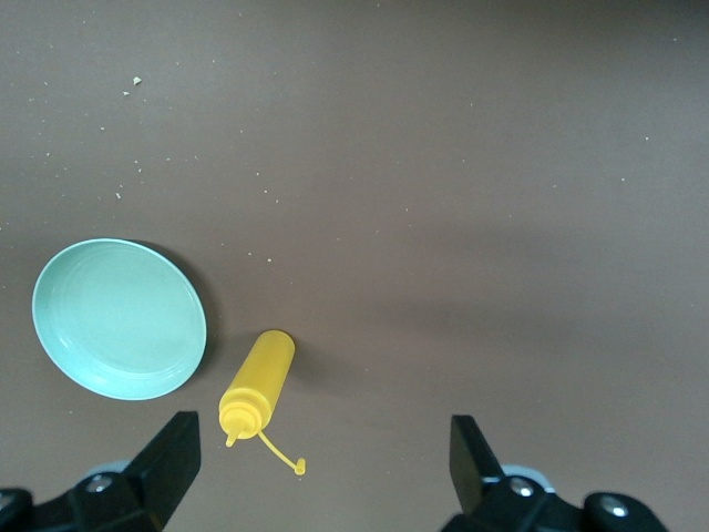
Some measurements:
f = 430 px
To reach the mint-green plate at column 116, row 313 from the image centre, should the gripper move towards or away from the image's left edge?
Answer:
towards
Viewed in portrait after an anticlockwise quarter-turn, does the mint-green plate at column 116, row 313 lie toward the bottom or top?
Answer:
bottom
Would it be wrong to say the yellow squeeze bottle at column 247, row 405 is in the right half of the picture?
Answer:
yes
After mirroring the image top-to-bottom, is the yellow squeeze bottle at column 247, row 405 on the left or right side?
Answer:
left
